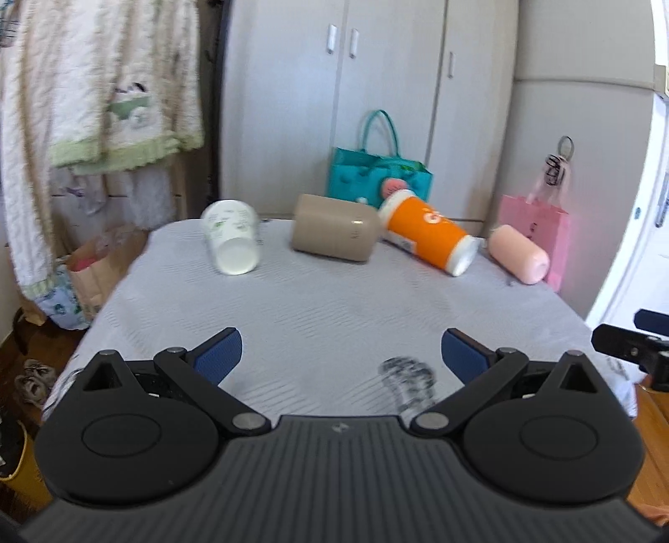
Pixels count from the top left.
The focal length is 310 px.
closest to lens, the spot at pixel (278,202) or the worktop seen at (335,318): worktop seen at (335,318)
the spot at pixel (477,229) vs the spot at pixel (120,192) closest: spot at pixel (120,192)
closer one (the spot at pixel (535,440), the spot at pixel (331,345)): spot at pixel (535,440)
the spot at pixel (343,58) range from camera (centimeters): 82
